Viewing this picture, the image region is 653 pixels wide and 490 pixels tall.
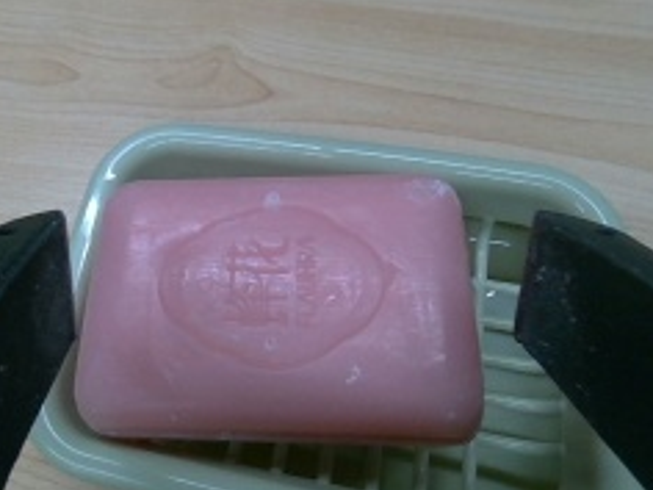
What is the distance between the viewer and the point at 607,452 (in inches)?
4.77

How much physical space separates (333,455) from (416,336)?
3.2 cm

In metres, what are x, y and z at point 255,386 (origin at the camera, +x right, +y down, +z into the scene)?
(-0.013, 0.026, 0.111)

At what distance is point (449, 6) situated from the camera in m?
0.203

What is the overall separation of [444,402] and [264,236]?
0.150 feet

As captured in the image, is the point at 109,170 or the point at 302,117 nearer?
the point at 109,170

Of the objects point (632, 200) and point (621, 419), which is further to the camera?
point (632, 200)

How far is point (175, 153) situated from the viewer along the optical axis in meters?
0.146

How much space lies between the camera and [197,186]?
0.126m

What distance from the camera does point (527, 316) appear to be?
4.09 inches

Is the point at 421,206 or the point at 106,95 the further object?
the point at 106,95

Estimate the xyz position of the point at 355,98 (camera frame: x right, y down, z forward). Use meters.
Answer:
(0.009, -0.046, 0.188)

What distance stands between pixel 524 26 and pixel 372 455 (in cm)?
14.5

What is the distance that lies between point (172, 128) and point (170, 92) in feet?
0.165

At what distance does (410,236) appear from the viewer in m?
0.121

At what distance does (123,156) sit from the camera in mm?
142

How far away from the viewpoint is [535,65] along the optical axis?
7.61 inches

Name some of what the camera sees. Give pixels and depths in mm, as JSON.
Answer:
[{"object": "pale green soap dish", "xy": [325, 148], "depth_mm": 143}]
